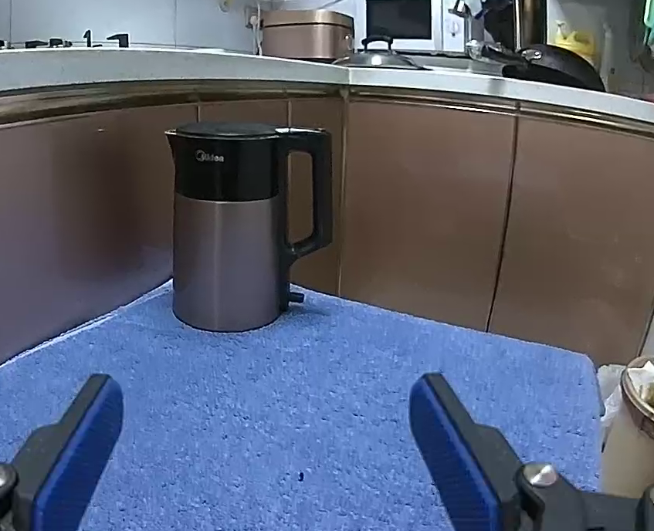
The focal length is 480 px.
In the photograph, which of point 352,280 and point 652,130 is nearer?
point 652,130

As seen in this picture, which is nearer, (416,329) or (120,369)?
(120,369)

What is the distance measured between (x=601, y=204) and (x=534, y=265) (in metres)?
0.234

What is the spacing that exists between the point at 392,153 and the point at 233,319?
77.7 centimetres

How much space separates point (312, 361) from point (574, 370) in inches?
12.33

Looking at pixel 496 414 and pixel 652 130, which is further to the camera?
pixel 652 130

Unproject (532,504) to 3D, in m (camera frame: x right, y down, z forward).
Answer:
(0.039, 0.043, 0.073)

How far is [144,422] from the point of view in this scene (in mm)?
391

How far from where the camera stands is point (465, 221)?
3.853 feet

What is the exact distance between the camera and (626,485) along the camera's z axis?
75.6 cm

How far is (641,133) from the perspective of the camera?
91.6 cm

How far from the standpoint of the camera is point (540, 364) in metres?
0.516

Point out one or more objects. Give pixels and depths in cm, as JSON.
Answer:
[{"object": "electric kettle", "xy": [243, 227], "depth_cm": 53.7}, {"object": "kitchen counter", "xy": [42, 80], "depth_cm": 41.8}, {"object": "microwave", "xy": [405, 20], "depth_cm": 153.8}]

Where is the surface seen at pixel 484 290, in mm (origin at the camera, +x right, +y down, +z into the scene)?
(419, 67, 1207)

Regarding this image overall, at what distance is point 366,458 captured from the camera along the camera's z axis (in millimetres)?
376

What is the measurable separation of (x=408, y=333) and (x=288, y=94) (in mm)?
590

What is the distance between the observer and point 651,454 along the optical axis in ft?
2.290

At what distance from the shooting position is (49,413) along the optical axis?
0.377 m
